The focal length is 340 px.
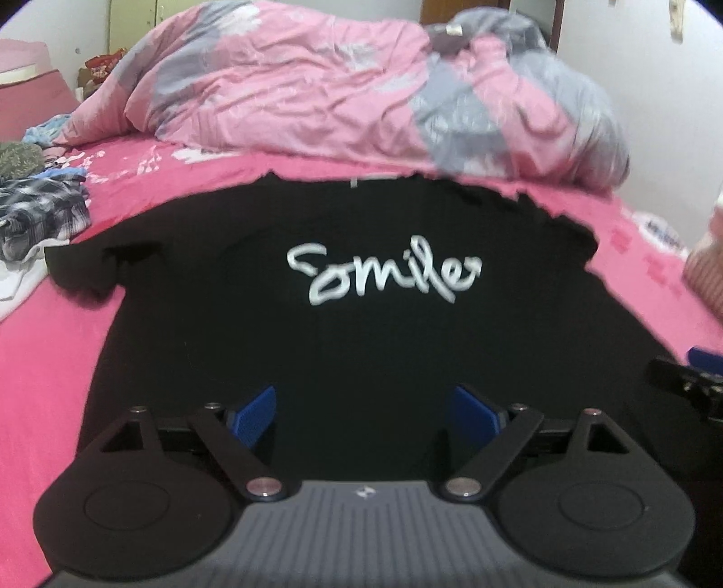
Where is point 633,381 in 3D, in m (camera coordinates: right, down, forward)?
(0.217, 0.060, 0.202)

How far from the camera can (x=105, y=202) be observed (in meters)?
0.37

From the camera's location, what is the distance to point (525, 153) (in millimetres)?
495

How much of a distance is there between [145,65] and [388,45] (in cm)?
62.9

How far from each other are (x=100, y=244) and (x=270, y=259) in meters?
0.18

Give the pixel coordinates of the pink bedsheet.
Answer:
[54,362]

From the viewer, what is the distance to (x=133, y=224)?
30.2 centimetres

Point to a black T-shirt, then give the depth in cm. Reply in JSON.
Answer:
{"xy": [353, 326], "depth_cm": 22.7}

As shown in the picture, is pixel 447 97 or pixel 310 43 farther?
pixel 310 43

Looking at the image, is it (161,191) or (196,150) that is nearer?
(161,191)

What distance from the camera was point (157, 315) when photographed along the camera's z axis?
21.3cm

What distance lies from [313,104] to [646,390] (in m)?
0.62

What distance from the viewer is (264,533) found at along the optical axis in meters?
0.05

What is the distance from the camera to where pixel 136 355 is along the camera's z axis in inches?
7.21

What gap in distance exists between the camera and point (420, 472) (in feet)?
0.50

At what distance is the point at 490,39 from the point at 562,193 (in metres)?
0.42

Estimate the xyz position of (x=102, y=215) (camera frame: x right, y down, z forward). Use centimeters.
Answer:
(-35.9, -12.6, 34.4)

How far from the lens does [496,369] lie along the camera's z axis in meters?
0.21

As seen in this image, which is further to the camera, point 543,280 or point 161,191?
point 161,191
